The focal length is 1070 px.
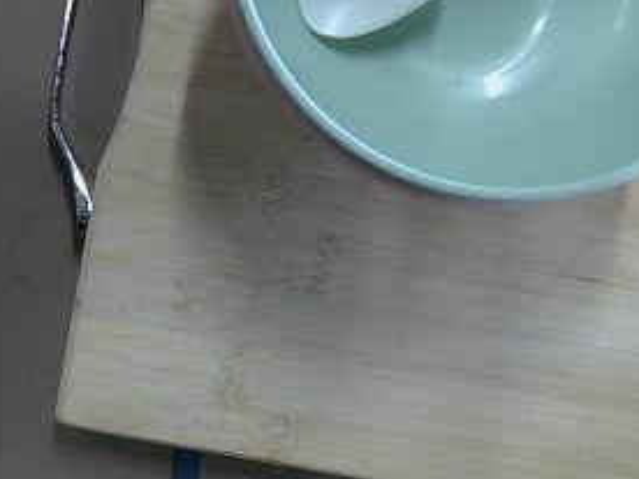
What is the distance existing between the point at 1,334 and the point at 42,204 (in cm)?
4.2

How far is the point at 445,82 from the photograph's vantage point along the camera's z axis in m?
0.313

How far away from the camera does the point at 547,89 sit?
308mm

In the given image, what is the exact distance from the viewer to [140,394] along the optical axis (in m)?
0.315

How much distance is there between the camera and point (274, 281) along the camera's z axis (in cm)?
32.3

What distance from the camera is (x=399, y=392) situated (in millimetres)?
329

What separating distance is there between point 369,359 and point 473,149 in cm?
7.4

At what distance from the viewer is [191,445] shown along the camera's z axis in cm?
31.7

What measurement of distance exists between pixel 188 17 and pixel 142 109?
1.20 inches

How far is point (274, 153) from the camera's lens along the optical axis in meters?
0.324

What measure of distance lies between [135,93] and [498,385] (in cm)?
14.1

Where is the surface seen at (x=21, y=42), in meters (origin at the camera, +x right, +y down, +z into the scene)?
(-0.091, -0.060, 0.322)

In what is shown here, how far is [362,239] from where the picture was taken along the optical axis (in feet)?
1.075

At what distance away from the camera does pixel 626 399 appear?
13.46 inches

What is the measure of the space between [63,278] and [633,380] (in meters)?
0.177

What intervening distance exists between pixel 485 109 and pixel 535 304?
0.066m

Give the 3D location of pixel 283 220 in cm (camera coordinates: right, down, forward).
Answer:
(-1.1, -0.6, 32.4)

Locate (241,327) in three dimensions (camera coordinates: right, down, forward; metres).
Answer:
(-0.023, 0.026, 0.321)
